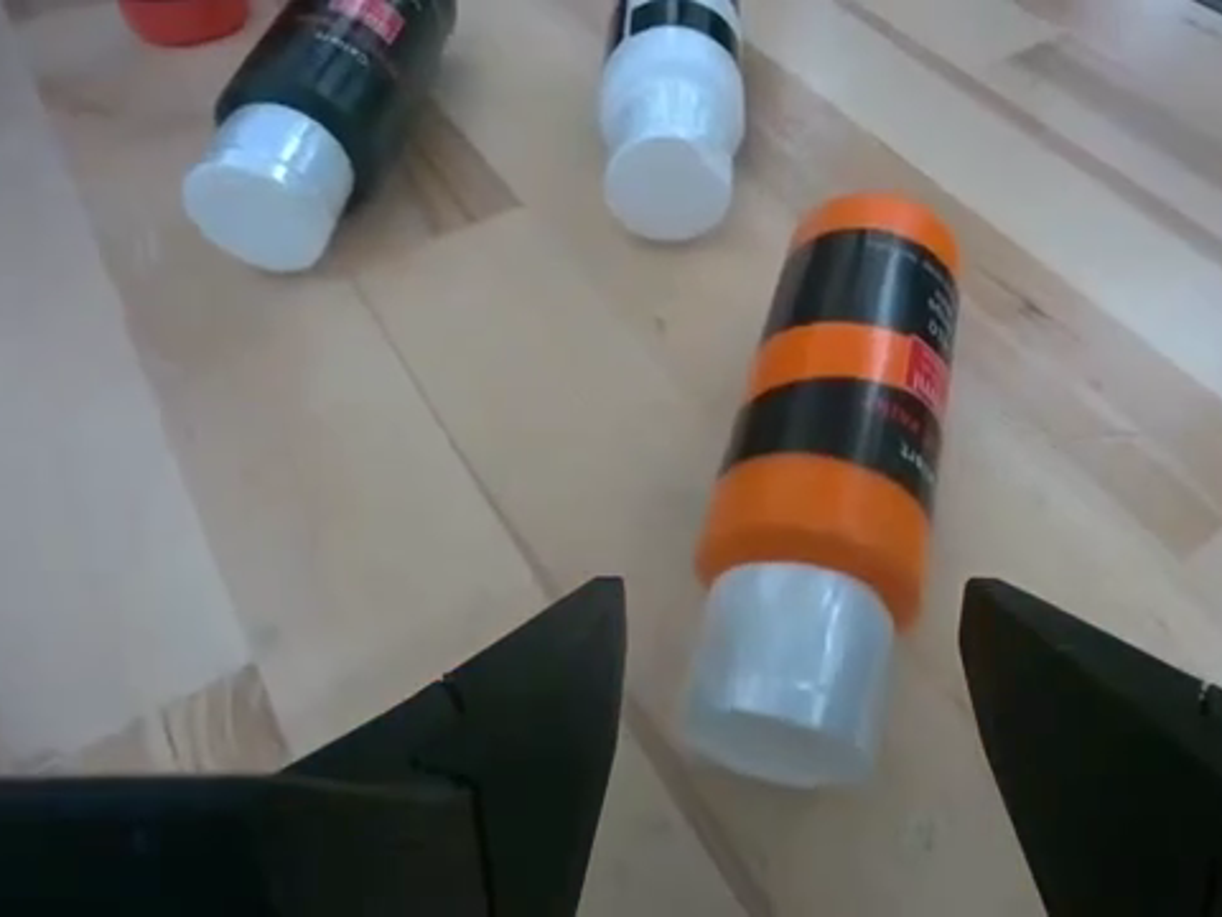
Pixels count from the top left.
which of the white cap at (790,671) and the white bottle at (670,87) does the camera see from farther away
Answer:
the white bottle
The orange bottle at (813,546): how wide? Roughly is fine.
Answer:
0.03 m
Width of the white cap at (790,671) greater than 0.04 m?
Answer:
nope
Can you tell how far the orange bottle at (813,546) is from the camera? Roughly is fine.
Answer:
0.11 m
